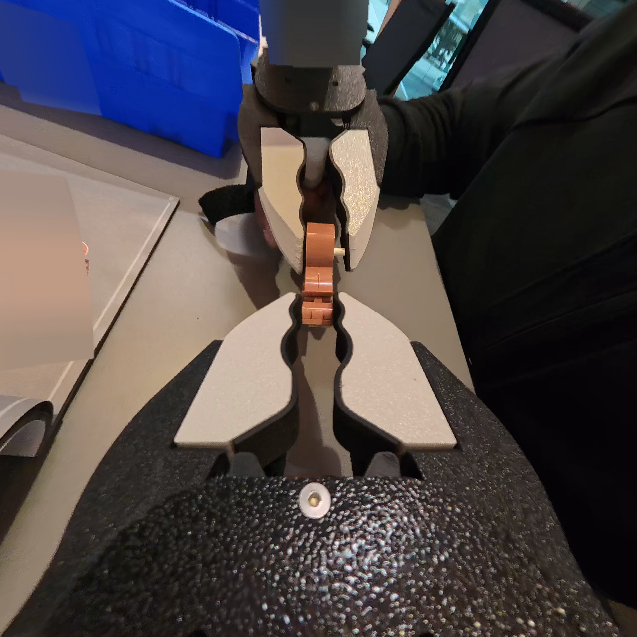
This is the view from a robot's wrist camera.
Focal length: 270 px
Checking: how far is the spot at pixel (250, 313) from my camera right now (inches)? 8.0 inches
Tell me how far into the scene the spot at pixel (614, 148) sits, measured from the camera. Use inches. 8.1 inches
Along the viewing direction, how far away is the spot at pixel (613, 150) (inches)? 8.1 inches
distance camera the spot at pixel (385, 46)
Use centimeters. 89.3 centimeters
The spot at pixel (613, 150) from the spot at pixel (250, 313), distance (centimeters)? 30.7 centimeters
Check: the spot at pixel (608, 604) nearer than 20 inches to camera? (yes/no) yes
